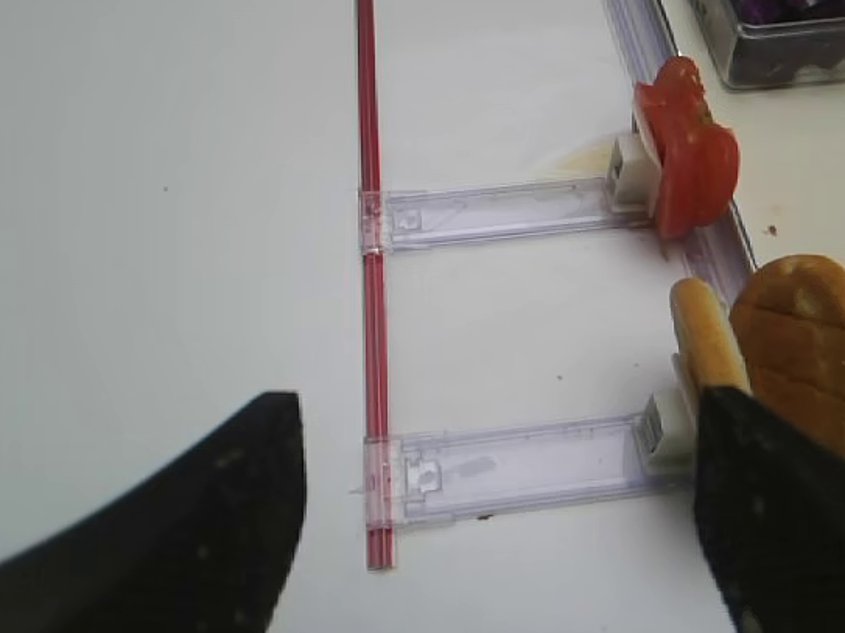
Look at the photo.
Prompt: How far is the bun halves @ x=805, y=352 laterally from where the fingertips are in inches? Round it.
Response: 5 inches to the right

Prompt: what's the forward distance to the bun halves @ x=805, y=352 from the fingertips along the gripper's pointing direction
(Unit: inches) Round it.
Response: Around 6 inches

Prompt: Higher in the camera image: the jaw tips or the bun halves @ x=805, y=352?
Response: The bun halves @ x=805, y=352

